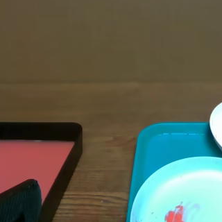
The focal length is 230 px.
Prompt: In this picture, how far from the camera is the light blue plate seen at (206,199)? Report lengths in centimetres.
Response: Its depth is about 26.3 cm.

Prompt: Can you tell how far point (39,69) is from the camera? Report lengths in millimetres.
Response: 676 mm from the camera.

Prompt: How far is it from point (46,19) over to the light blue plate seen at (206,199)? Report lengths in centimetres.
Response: My estimate is 55.3 cm.

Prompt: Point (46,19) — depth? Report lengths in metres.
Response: About 0.599 m from the camera.

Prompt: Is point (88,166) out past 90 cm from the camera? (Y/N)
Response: N

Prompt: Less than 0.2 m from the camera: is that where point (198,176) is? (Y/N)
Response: N

